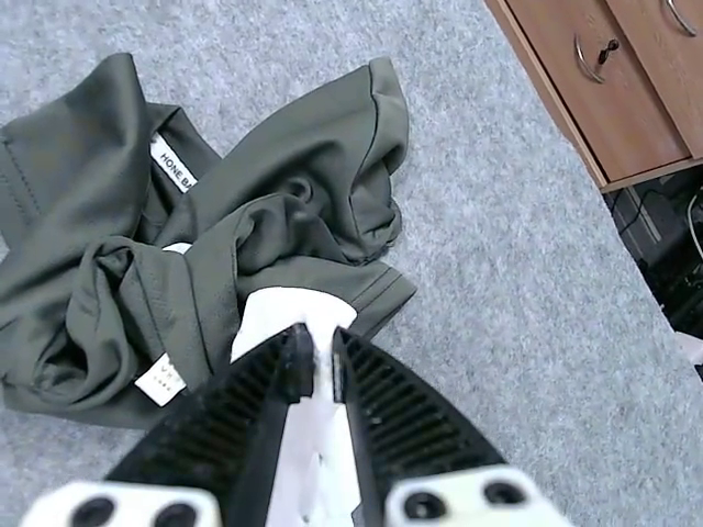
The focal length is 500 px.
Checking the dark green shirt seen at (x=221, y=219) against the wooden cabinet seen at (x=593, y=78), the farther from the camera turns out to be the wooden cabinet.
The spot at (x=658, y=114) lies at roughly 77.6 cm from the camera.
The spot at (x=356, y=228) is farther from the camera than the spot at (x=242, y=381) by 13.1 cm.
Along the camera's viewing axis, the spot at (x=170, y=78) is 24.4 cm out.
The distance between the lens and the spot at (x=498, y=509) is 7.0 cm.
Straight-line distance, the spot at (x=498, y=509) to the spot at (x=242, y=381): 5.7 cm.
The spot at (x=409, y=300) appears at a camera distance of 27.4 cm.
